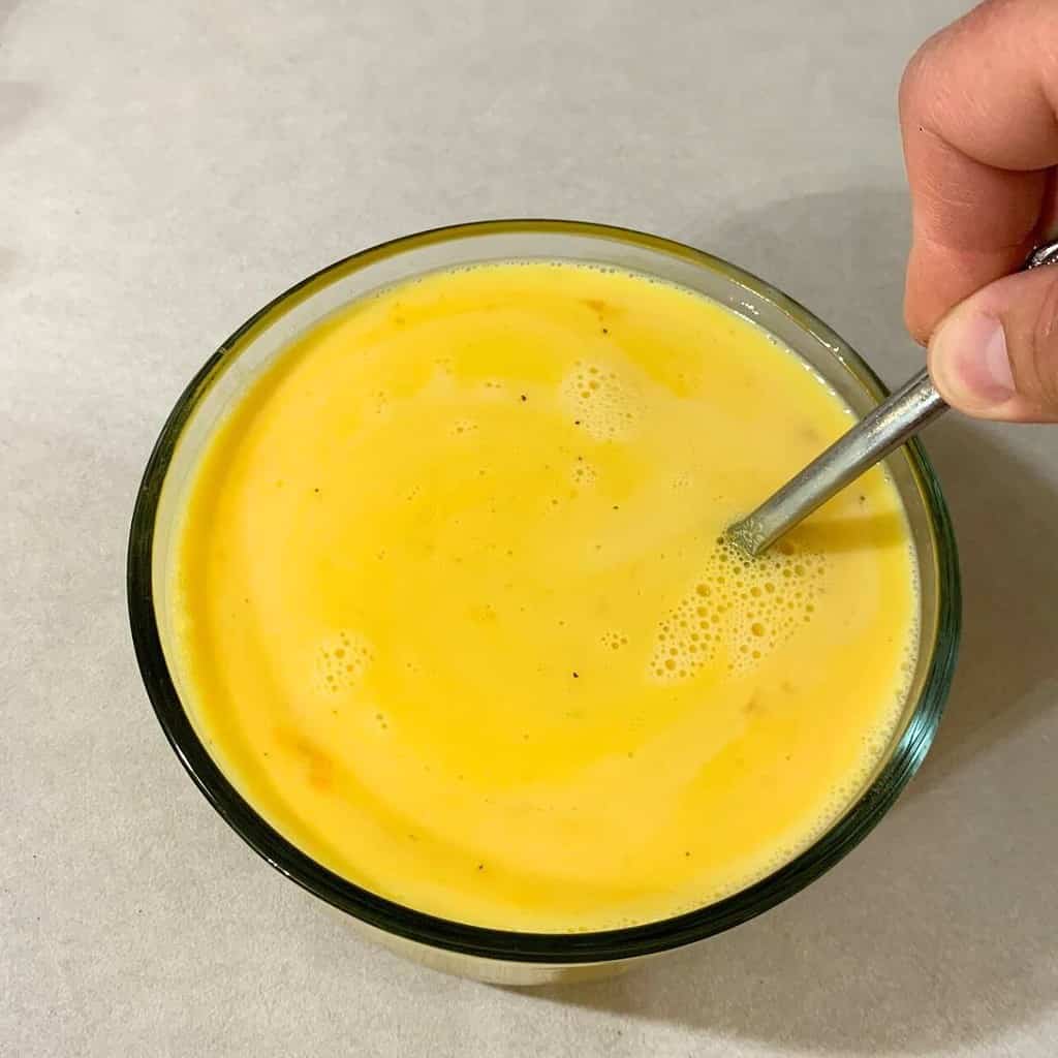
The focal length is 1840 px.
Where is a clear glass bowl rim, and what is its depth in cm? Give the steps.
Pixel: (495, 936)
Endpoints: (127, 574), (927, 746)
Span in the image = √((927 - 127)² + (746 - 574)²) = 818 px
True span ≈ 14.3 cm
Distance = focal length × true span / span in the image = 1840 × 14.3 / 818 = 32.2 cm
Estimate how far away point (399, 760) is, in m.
0.34
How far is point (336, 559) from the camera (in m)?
0.36
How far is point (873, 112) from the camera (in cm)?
45.2
